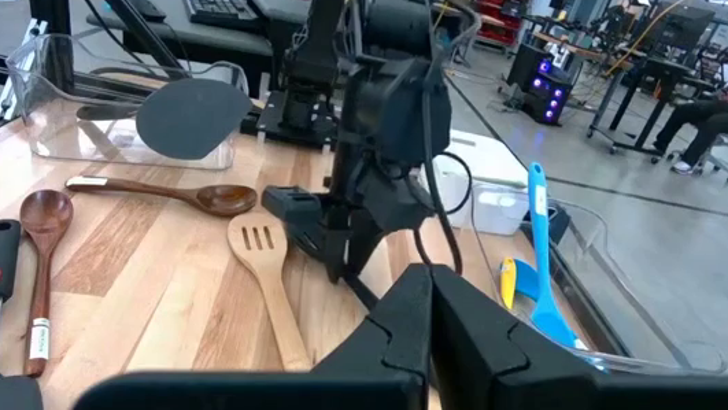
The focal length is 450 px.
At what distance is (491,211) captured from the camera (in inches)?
24.49

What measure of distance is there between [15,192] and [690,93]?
554.5 cm

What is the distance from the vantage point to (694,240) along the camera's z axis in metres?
3.089

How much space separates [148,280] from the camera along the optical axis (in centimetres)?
41.6

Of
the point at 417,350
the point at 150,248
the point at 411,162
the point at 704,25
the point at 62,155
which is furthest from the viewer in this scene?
the point at 704,25

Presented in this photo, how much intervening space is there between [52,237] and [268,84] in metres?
0.667

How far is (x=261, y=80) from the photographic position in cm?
102.4

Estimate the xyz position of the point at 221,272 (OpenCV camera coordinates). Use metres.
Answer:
(-0.140, 0.066, 0.448)

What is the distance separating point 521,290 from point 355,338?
1.597 ft

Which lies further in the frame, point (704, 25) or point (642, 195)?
point (704, 25)

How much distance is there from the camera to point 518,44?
5111mm

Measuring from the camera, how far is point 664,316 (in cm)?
218.4

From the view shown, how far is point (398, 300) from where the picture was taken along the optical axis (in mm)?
81

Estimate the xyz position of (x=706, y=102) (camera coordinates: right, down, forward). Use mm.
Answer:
(3280, -983, 4077)

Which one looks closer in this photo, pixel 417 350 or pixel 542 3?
pixel 417 350

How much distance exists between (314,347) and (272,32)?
0.822 metres

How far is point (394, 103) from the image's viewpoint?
0.323 metres

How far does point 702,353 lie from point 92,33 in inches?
101.17

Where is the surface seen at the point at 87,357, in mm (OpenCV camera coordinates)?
(-203, 112, 336)

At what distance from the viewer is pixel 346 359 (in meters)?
0.061

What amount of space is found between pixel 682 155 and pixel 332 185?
5112 millimetres

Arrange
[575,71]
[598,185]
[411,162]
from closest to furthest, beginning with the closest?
[411,162]
[598,185]
[575,71]
